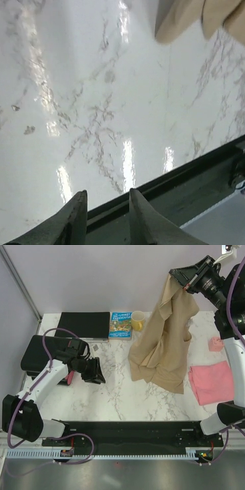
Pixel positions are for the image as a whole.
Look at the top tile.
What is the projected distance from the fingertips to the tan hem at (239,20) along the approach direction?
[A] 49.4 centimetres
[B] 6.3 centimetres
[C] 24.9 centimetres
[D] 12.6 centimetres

[C] 24.9 centimetres

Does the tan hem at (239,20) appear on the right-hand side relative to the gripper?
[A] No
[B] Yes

[B] Yes

